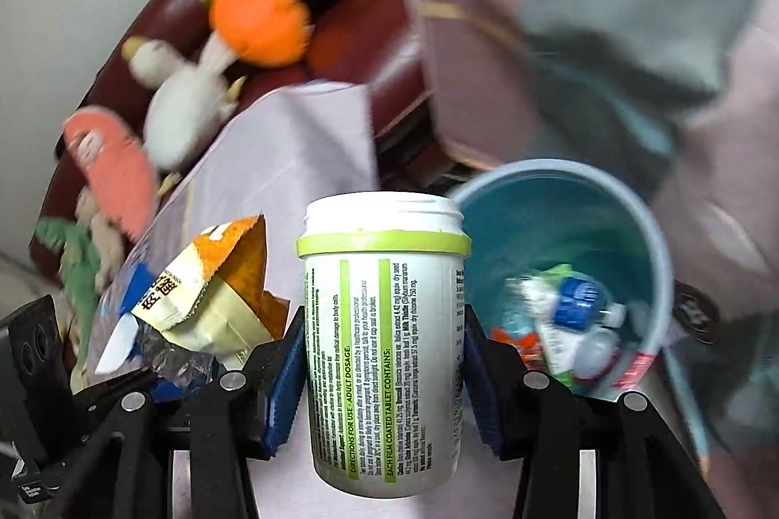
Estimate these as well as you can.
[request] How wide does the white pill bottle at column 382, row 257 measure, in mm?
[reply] 45 mm.
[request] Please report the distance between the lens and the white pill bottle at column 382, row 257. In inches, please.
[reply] 3.5 in.
